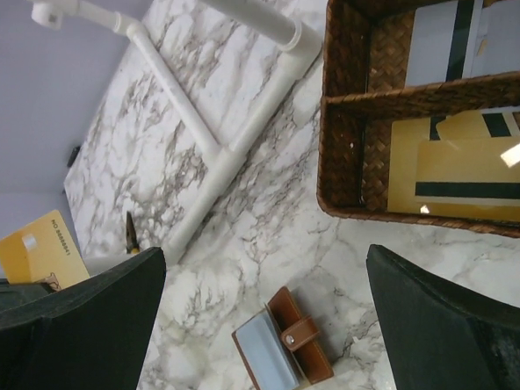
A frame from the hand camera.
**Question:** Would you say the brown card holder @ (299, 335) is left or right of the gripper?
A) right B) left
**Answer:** A

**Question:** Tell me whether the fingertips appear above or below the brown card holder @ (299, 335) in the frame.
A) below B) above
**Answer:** B

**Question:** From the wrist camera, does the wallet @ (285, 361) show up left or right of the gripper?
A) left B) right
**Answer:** B

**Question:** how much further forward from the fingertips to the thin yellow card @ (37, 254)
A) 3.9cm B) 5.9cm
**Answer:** A

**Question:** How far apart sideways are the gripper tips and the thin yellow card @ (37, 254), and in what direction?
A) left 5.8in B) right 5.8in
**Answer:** A

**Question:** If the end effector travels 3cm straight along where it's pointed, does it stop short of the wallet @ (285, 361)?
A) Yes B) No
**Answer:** A

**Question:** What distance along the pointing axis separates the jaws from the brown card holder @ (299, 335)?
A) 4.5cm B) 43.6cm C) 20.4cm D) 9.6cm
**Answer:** A

